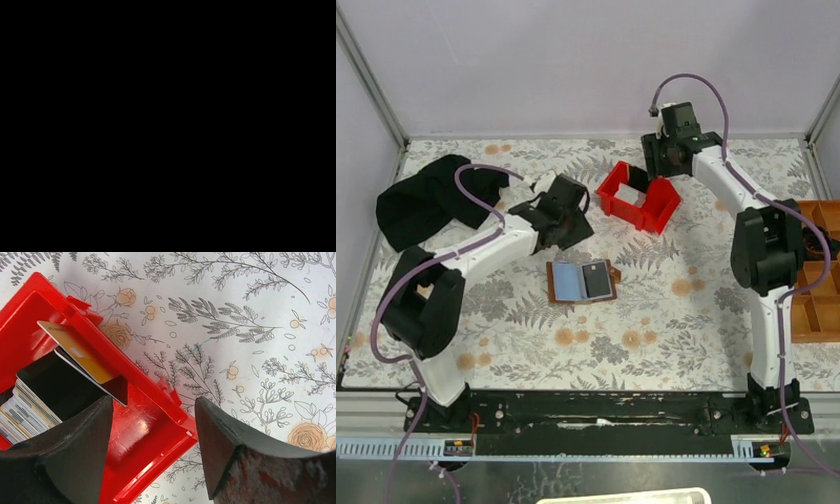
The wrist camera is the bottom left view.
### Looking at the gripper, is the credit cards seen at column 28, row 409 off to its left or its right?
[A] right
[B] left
B

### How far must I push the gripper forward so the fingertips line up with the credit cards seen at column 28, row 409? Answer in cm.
1.0 centimeters

